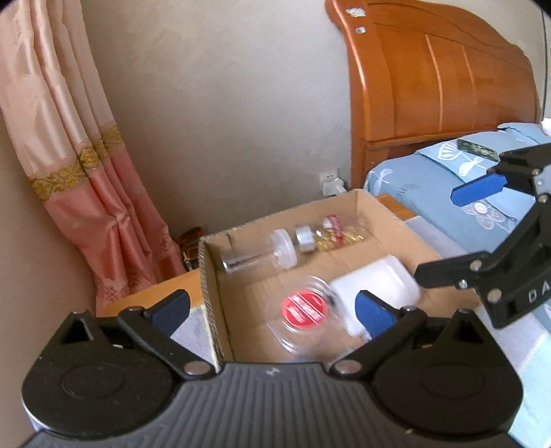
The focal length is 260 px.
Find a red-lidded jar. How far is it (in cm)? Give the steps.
Pixel: (305, 312)
Edge pixels: (282, 300), (331, 332)
Apparent span = sqrt((331 - 282)**2 + (332 - 300)**2) = 59 px
True span ~ 5.9 cm
Distance = focal length * true span / apparent span = 260 * 5.9 / 59 = 26.0 cm
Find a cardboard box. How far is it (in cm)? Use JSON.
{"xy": [212, 293], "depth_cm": 28.2}
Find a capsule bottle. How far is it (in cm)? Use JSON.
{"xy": [325, 236], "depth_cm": 35.1}
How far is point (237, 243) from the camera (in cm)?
35.1
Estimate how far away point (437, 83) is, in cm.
67.5
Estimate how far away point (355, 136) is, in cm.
78.7
